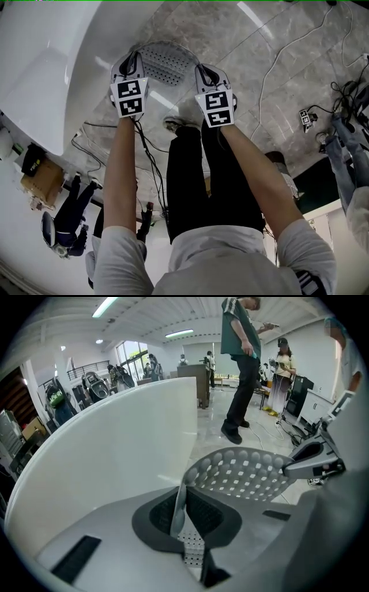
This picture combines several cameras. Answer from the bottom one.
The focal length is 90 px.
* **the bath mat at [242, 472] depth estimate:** 14.7 centimeters.
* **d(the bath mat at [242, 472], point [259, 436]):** 104.1 centimeters.
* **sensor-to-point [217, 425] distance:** 106.4 centimeters.
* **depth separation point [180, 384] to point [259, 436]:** 49.0 centimeters.
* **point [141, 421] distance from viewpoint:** 18.8 centimeters.
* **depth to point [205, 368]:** 106.2 centimeters.
